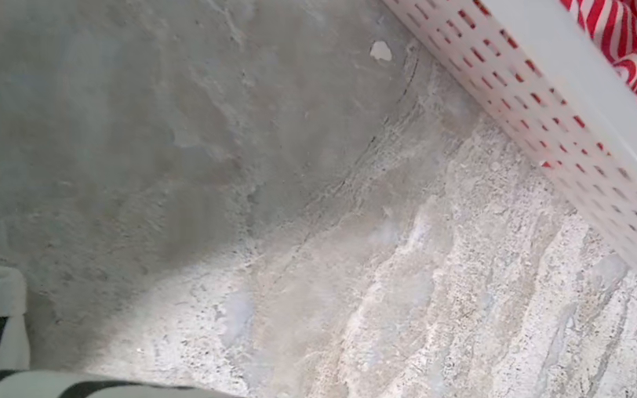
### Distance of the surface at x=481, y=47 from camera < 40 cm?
Yes

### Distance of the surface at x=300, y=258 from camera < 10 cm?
No

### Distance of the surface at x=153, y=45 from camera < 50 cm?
Yes

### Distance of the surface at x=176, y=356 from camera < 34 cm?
Yes

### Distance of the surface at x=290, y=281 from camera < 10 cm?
No

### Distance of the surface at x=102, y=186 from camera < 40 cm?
Yes

